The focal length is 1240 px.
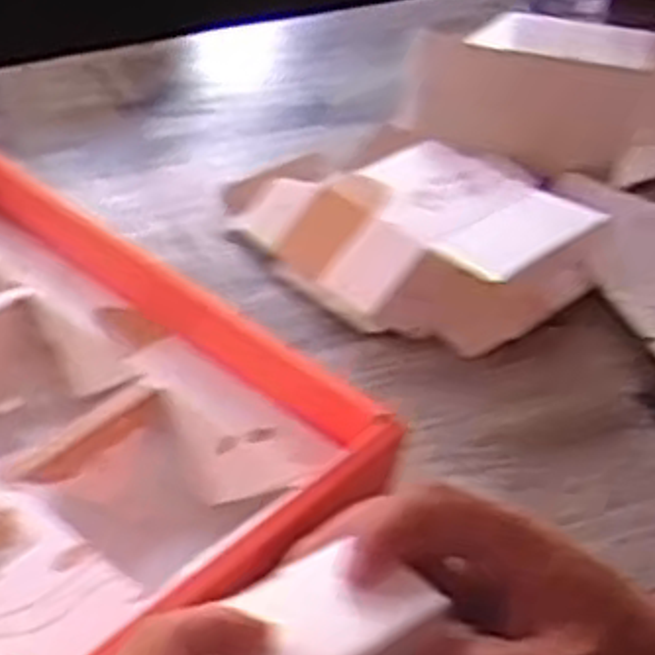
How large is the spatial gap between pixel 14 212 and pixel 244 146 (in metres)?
0.194

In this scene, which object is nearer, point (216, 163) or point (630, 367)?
point (630, 367)

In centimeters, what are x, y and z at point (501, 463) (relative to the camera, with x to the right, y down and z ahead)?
(8.6, 6.7, 61.5)

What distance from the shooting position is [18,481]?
0.529m

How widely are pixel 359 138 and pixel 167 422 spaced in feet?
0.971

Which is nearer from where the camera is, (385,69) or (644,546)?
(644,546)

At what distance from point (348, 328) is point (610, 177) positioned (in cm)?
22.8

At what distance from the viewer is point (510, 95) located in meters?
0.761

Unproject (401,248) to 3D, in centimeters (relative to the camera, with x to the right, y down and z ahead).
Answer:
(3.8, -4.1, 65.8)

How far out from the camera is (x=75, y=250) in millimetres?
643

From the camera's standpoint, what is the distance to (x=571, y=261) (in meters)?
0.668

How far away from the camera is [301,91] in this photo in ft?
2.838

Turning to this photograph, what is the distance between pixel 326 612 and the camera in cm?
43.4

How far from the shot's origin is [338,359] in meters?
0.660

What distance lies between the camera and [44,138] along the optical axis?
0.806m

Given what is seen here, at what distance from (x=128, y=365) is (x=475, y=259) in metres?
0.189

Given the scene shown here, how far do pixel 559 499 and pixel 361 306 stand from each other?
0.494 ft

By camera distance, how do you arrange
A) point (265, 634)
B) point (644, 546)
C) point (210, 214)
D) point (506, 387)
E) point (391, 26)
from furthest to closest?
point (391, 26) > point (210, 214) > point (506, 387) > point (644, 546) > point (265, 634)

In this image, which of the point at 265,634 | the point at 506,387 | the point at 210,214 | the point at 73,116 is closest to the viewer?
the point at 265,634

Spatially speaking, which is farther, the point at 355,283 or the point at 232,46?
the point at 232,46

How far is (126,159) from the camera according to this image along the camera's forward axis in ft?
2.574

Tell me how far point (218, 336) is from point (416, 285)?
0.408 ft

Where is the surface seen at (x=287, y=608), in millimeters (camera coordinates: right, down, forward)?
(-14, 100, 434)
